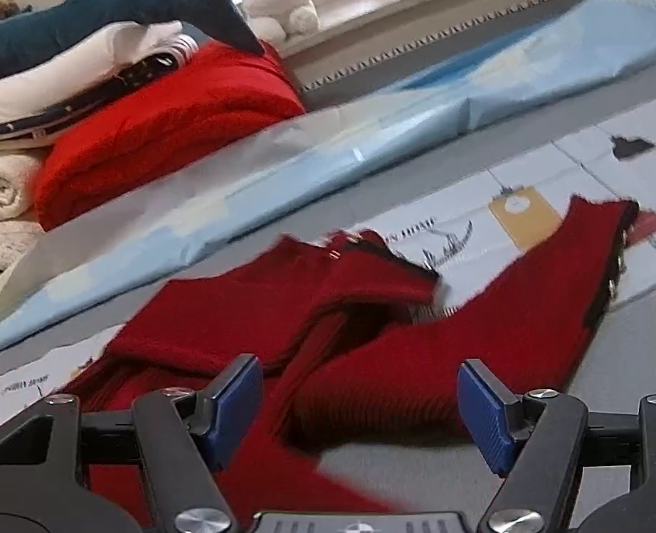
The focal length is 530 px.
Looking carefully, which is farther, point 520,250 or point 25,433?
point 520,250

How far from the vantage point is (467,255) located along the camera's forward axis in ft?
1.814

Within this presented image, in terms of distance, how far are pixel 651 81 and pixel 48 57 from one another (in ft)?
4.015

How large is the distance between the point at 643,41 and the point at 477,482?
2.540 ft

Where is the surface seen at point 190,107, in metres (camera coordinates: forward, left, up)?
(0.907, 0.250, 0.281)

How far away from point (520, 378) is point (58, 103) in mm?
1051

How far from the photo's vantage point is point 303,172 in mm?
877

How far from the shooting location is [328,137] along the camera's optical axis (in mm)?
946

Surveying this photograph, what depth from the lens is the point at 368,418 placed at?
0.378 m

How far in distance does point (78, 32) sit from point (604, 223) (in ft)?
3.664

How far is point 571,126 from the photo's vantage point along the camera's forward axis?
2.187 feet

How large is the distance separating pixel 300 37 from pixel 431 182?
0.855m

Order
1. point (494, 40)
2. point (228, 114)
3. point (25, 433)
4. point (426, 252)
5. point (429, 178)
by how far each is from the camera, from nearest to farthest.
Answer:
point (25, 433) → point (426, 252) → point (429, 178) → point (228, 114) → point (494, 40)

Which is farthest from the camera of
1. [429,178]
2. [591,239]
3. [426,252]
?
[429,178]

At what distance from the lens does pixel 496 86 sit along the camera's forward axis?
0.799m

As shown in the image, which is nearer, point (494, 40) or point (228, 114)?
point (228, 114)

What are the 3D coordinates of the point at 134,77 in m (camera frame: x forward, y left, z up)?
(0.997, 0.401, 0.380)

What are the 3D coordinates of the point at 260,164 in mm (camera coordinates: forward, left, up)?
(960, 124, 185)

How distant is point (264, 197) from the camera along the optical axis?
878 millimetres

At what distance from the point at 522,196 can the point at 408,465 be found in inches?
14.00

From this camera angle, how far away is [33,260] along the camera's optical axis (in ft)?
3.147

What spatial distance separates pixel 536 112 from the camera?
2.450 feet

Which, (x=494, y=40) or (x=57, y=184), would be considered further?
(x=494, y=40)
